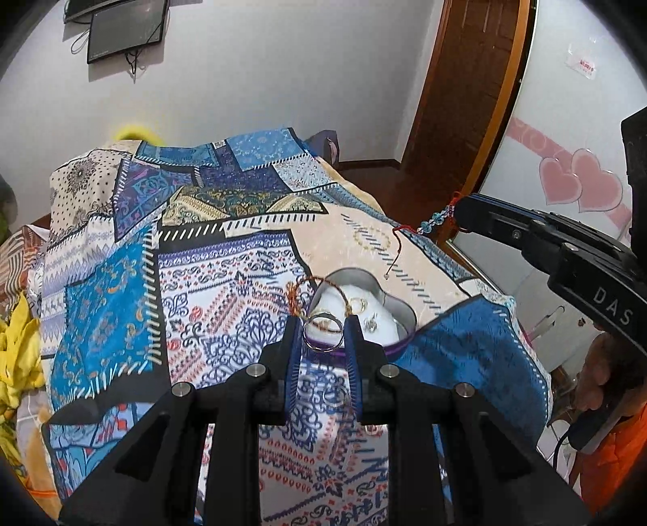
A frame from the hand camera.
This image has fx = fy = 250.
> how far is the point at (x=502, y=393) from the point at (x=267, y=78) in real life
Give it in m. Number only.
1.54
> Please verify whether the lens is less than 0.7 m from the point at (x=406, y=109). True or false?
False.
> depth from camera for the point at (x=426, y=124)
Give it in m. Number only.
1.70
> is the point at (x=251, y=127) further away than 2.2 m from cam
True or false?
False.
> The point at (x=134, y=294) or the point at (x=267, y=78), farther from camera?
point at (x=267, y=78)
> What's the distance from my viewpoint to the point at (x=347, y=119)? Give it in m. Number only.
1.58
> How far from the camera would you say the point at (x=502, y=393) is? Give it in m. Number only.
0.17
